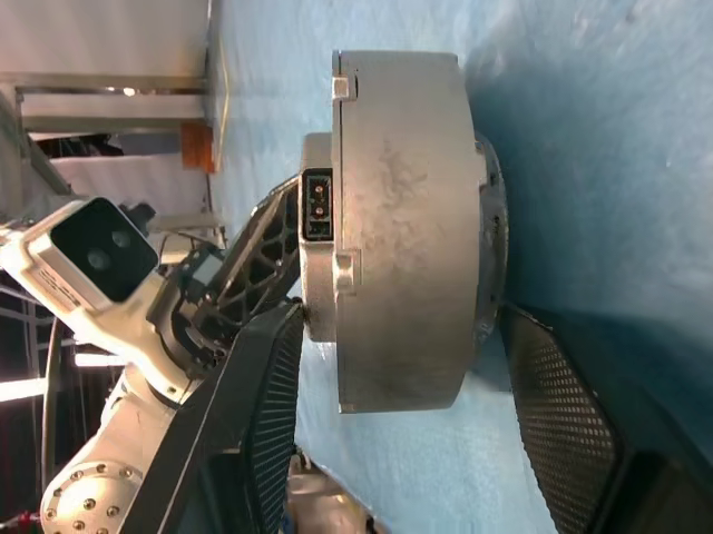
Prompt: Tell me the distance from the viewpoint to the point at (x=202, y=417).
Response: 6.6 centimetres

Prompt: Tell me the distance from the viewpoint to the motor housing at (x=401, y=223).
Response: 8.3 centimetres

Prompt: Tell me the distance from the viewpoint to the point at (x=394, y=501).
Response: 22.7 centimetres

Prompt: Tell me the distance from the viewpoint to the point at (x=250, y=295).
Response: 17.1 centimetres

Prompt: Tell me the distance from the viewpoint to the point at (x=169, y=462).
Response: 6.1 centimetres

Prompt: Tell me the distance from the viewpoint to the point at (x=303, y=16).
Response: 26.0 centimetres

